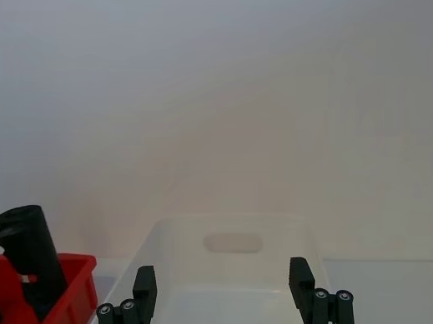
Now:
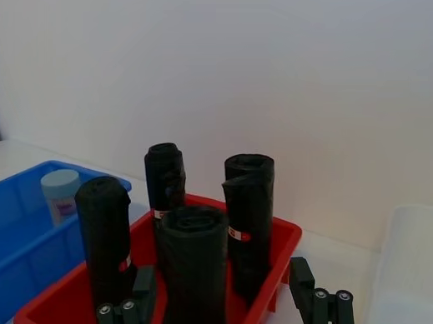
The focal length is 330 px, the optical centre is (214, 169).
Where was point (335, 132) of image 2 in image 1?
[116, 171]
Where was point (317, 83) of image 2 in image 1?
[89, 135]
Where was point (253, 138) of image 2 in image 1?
[53, 189]
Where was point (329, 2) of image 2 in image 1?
[77, 73]
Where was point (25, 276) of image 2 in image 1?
out of view
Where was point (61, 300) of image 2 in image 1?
out of view
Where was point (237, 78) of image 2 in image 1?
[24, 140]
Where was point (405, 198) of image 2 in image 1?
[181, 211]
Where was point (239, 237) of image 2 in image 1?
[27, 280]
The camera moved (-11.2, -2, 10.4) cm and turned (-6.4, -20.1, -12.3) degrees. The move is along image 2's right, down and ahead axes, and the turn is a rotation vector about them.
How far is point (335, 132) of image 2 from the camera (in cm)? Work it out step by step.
Same point in image 1: (116, 171)
Lens distortion: small
Corrected for the turn = (116, 171) rotated by (6.4, 20.1, 12.3) degrees = (239, 126)
Parallax in x = 239 - 335 = -96 px
Pixels from centre = 239 - 214 = 25 px
Depth = (focal length · move right - pixels from centre · move ahead) / parallax = (330 · (-11.2) - 25 · 10.4) / (-96) = (-3696 - 260) / (-96) = -3956 / (-96) = 41.2 cm
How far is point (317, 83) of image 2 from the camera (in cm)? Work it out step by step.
Same point in image 1: (89, 135)
Lens distortion: small
Corrected for the turn = (89, 135) rotated by (6.4, 20.1, 12.3) degrees = (222, 88)
Parallax in x = 222 - 317 = -95 px
Pixels from centre = 222 - 214 = 8 px
Depth = (focal length · move right - pixels from centre · move ahead) / parallax = (330 · (-11.2) - 8 · 10.4) / (-95) = (-3696 - 83.2) / (-95) = -3779.2 / (-95) = 39.8 cm
